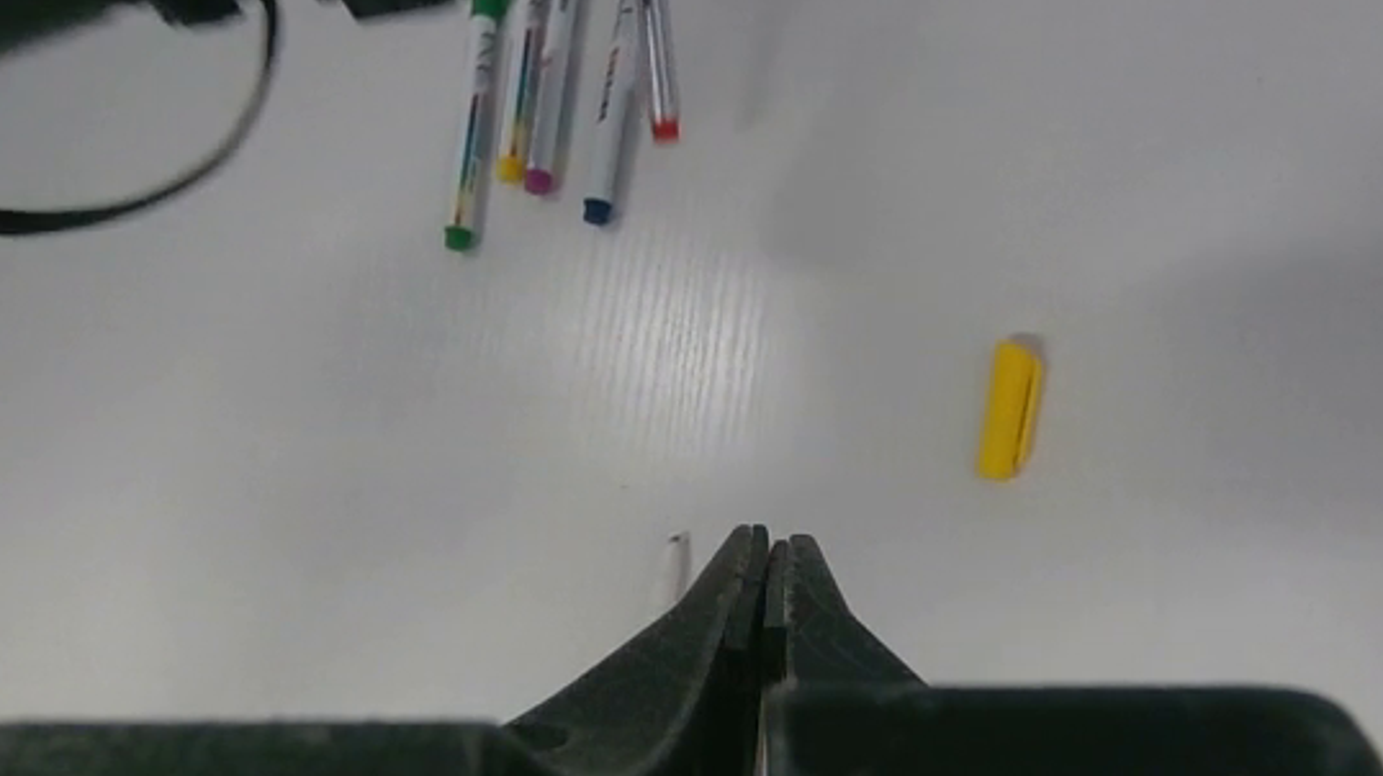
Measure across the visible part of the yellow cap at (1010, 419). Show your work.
Real size ≈ 4.2 cm
Opposite edges: (1001, 478), (1022, 344)
Size in the image = sqrt((1022 - 1001)^2 + (478 - 344)^2) = 136 px
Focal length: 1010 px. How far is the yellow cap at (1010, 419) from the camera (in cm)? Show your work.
Distance = focal length * real size / size in the image = 1010 * 4.2 / 136 = 31.2 cm
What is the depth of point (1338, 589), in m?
0.272
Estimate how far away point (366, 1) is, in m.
0.261
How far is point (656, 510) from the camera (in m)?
0.353
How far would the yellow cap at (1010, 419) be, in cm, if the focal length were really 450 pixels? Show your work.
Distance = focal length * real size / size in the image = 450 * 4.2 / 136 = 13.9 cm
